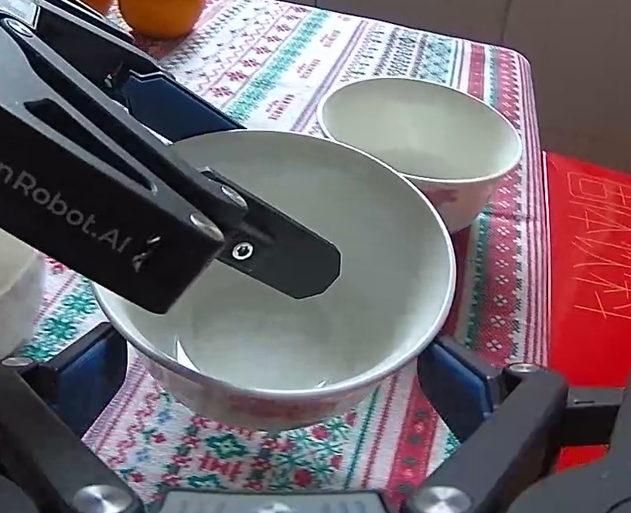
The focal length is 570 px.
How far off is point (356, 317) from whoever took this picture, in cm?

17.4

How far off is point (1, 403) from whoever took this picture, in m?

0.078

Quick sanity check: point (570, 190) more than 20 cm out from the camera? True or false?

true

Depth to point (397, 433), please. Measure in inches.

8.7

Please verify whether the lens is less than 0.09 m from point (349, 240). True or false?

false

